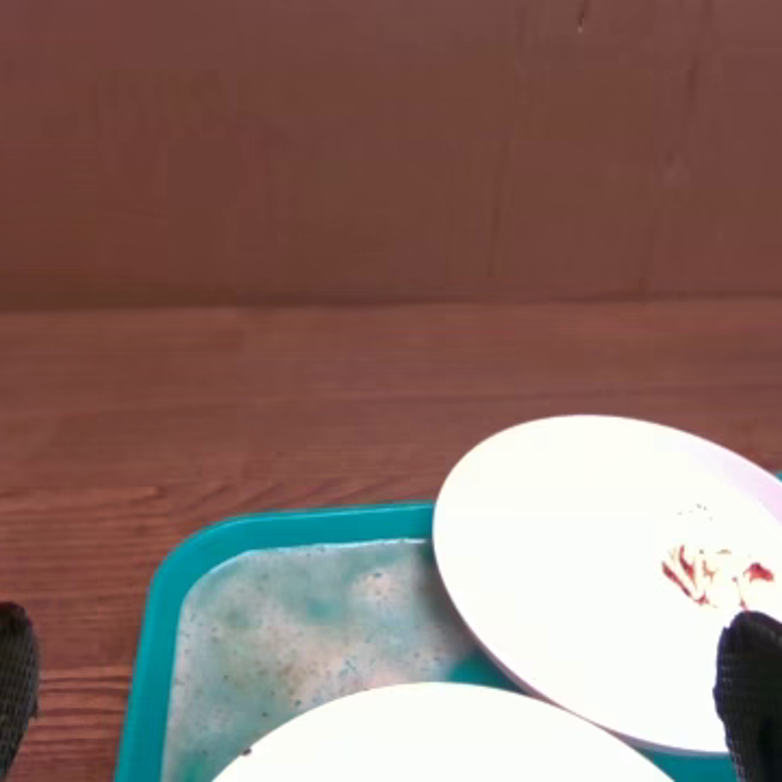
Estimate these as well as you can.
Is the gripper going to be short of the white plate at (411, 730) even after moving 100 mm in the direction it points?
no

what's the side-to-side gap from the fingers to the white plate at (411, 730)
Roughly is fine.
0.01 m to the right

